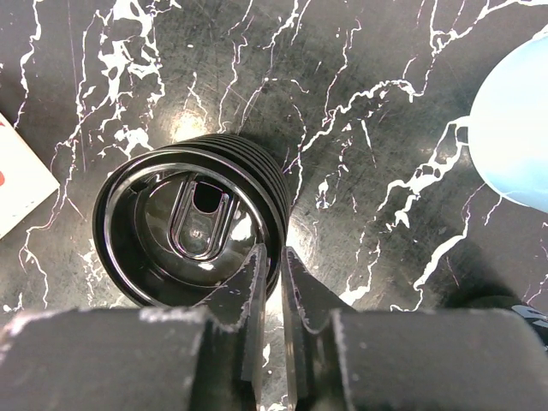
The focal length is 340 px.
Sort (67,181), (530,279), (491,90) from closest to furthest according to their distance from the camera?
(491,90), (530,279), (67,181)

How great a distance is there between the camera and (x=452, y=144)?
0.21 m

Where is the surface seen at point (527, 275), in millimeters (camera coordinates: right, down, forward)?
(171, 45, 226)

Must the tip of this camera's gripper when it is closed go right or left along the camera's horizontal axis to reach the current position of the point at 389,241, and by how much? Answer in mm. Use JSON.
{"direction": "right", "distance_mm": 79}

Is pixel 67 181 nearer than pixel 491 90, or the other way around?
pixel 491 90

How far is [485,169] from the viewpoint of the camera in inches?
8.16

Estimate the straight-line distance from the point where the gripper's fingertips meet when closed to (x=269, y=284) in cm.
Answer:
1.6

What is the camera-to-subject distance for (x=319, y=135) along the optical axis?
221 mm

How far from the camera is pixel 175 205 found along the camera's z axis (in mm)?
167

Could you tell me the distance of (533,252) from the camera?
0.22m

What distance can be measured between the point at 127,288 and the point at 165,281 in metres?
0.02

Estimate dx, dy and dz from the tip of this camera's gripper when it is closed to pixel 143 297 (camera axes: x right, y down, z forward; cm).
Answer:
(-6.4, 2.4, 1.6)

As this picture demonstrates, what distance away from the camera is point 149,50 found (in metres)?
0.22

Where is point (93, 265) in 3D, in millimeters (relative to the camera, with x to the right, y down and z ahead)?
(-146, 45, 265)

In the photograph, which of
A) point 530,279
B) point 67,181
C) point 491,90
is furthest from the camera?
point 67,181

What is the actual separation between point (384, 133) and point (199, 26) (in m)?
0.14

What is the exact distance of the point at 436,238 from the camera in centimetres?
22.8

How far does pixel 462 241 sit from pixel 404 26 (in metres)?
0.14

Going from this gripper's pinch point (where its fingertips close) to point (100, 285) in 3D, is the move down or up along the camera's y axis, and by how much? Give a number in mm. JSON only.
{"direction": "down", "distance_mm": 42}

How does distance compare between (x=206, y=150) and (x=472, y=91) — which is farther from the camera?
(x=472, y=91)

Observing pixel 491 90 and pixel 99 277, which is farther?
pixel 99 277

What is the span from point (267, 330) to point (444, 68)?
0.719 feet

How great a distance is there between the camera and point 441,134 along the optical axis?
0.696 ft

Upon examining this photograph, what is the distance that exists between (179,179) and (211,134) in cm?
6.0

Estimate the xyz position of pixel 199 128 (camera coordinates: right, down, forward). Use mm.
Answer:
(-53, -56, 229)

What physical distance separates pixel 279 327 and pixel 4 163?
228 mm

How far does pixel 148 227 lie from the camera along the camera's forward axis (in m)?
0.18
